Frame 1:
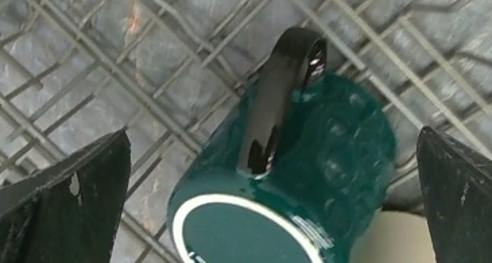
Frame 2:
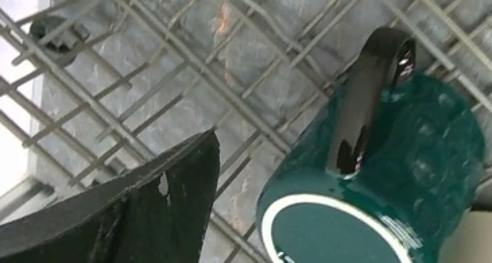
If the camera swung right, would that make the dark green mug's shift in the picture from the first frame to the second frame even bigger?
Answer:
no
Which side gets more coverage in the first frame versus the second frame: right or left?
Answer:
right
